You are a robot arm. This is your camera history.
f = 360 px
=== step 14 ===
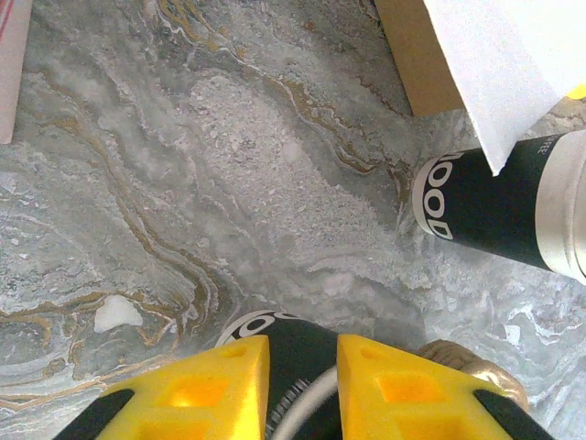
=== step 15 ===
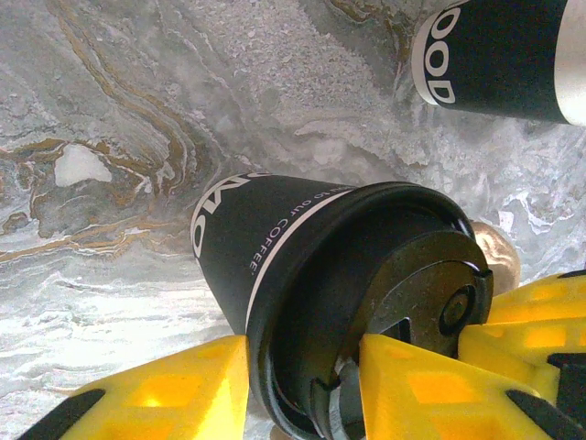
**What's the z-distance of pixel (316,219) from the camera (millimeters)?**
99 mm

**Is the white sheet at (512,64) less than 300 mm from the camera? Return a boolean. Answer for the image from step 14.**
true

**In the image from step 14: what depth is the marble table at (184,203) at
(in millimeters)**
186 mm

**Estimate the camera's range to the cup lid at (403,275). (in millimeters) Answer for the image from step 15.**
94 mm

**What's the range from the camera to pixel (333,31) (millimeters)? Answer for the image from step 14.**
220 mm

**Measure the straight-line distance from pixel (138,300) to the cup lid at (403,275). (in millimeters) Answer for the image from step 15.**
144 mm

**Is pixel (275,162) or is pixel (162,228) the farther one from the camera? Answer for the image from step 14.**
pixel (275,162)

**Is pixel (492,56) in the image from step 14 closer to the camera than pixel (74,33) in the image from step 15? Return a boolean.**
false

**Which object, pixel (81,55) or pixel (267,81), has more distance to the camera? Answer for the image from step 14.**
pixel (267,81)

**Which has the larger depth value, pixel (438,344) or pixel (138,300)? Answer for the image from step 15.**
pixel (138,300)

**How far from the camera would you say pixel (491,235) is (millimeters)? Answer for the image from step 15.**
208 mm

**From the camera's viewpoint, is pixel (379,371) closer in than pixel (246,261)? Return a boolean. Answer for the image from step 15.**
true

